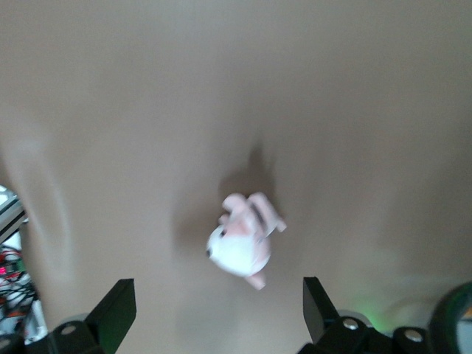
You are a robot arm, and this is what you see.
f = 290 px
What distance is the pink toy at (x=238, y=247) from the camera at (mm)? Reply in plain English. Judging by eye, the pink toy at (x=238, y=247) is 501 mm from the camera.
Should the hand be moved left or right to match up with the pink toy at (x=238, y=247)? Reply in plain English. With the gripper as reference, the pink toy at (x=238, y=247) sits to the right.
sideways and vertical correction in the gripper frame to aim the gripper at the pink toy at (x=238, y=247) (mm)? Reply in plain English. Aligning the claw with the pink toy at (x=238, y=247) in gripper coordinates takes 15 mm to the right and 100 mm down.
